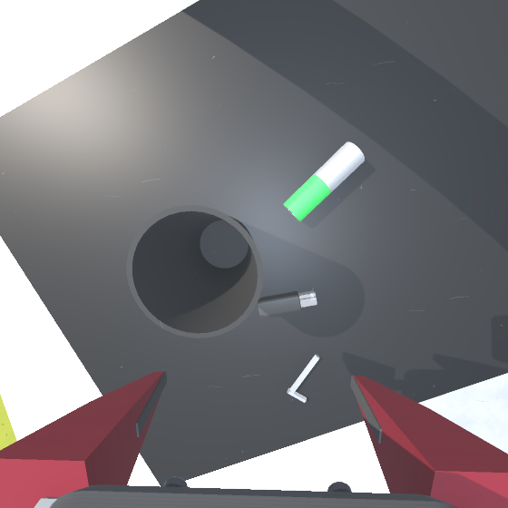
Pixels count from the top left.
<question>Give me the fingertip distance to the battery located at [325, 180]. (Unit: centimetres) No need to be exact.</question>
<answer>15 centimetres.</answer>
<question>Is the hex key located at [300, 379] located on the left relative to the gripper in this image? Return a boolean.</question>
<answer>False</answer>
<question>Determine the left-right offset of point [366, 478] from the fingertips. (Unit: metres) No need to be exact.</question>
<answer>Right: 0.12 metres.</answer>
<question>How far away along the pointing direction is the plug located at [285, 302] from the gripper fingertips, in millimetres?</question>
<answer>120 millimetres.</answer>
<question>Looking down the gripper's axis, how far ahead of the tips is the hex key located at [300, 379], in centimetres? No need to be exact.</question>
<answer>13 centimetres.</answer>
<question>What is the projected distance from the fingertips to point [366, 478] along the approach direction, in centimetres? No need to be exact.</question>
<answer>13 centimetres.</answer>
